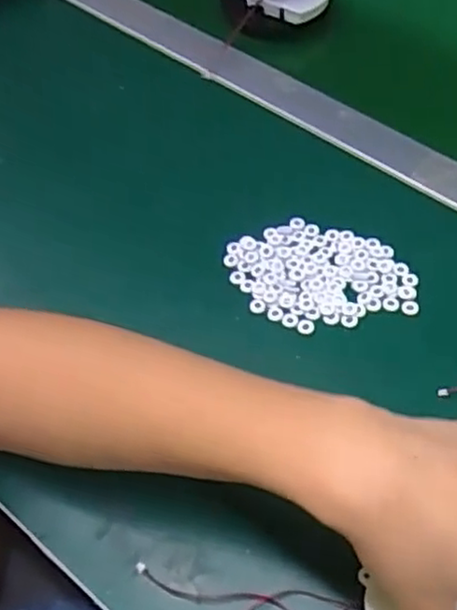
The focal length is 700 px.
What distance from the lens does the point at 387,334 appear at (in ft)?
1.450

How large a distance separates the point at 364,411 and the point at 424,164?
286 millimetres

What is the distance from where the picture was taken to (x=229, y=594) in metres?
0.366

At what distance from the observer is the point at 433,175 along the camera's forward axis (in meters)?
0.508

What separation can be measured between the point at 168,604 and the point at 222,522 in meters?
0.051

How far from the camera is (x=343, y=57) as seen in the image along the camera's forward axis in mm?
592

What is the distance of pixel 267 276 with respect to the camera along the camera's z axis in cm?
47.6

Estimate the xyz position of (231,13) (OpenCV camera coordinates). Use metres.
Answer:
(0.003, -0.263, 0.639)

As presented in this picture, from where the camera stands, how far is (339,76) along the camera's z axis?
0.606 meters

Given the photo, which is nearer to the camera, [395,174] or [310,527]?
[310,527]

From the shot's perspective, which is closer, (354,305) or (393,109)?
(354,305)

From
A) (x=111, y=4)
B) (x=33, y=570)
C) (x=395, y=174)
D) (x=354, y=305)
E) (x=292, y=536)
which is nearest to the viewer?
(x=292, y=536)

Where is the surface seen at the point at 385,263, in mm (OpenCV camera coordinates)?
(106, -28, 467)

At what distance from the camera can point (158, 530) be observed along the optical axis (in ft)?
1.281

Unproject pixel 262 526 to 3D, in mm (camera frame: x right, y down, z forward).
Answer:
(19, 123, 384)

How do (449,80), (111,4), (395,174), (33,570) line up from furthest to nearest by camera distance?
(33,570), (111,4), (449,80), (395,174)

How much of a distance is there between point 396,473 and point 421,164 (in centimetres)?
30.9

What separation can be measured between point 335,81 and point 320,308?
10.01 inches

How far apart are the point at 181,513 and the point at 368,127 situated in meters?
0.326

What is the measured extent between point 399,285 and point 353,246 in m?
0.043

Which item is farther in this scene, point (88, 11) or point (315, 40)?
point (88, 11)

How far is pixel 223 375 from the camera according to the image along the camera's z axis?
1.072ft

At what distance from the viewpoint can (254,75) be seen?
596mm
